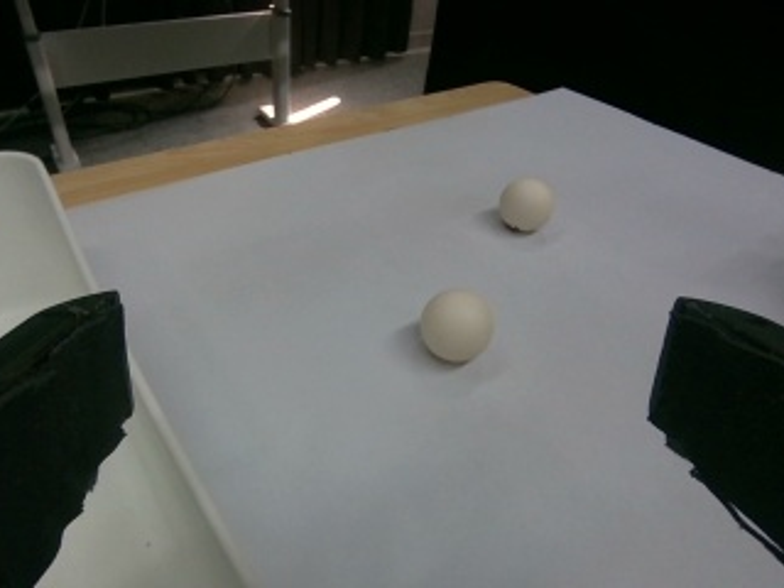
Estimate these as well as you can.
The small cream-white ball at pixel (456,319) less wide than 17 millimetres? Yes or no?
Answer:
No
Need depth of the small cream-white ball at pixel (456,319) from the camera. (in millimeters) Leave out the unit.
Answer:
282
